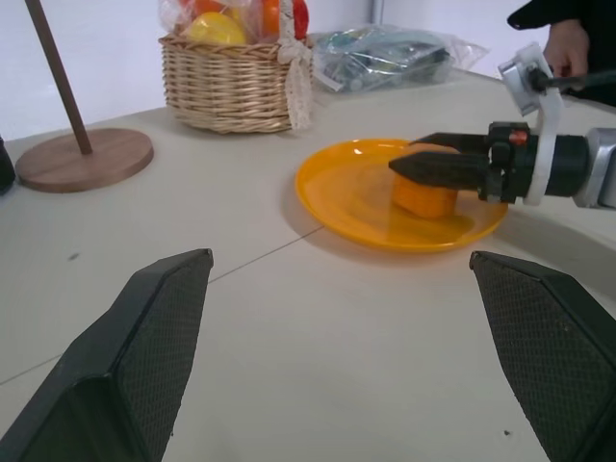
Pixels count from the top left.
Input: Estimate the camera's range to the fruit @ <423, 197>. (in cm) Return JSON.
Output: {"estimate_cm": 31.4}
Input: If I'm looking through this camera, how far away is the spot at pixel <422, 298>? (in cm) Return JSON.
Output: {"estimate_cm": 26.3}
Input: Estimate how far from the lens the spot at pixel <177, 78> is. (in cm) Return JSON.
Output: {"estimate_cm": 44.9}
